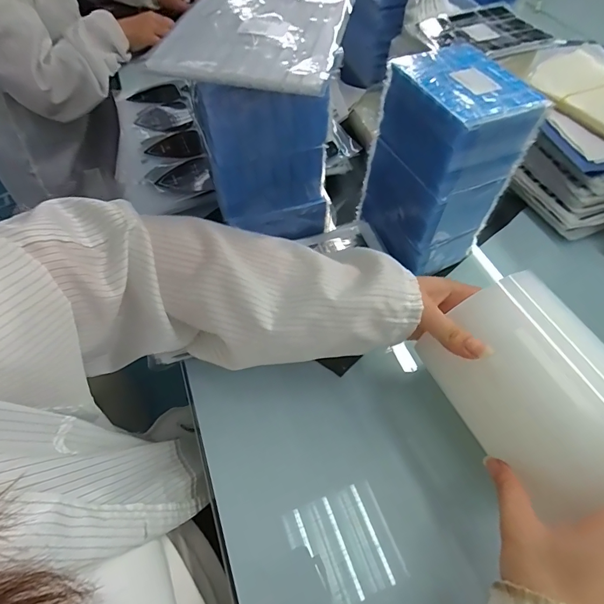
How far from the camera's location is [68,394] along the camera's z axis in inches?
10.91

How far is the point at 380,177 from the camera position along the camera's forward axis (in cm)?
45.9

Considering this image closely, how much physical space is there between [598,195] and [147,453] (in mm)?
582

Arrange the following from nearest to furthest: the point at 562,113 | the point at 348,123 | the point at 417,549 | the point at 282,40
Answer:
1. the point at 282,40
2. the point at 417,549
3. the point at 562,113
4. the point at 348,123

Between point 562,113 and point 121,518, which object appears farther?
point 562,113

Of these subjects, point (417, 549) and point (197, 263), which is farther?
point (417, 549)

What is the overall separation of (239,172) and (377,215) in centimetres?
18.8

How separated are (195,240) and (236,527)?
32.6 cm

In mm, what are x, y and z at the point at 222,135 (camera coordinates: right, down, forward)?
(-72, -150, 347)

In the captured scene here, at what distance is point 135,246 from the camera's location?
0.988ft

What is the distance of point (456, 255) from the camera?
47.0cm

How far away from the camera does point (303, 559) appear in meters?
0.421

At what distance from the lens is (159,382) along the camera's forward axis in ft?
1.678

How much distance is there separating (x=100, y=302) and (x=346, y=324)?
0.183 metres

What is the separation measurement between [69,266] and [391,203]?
35.8 centimetres

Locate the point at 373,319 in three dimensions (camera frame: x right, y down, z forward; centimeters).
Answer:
(5.4, 1.3, 29.3)

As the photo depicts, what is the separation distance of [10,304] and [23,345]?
2.5 cm

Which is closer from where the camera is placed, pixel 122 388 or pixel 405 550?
pixel 405 550

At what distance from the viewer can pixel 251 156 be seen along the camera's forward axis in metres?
0.378

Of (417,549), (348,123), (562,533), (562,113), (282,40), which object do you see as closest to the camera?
(562,533)

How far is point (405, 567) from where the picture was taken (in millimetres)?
393

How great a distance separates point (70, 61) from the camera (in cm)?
70.1

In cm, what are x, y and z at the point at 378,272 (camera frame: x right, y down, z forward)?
(6.1, -2.4, 30.6)
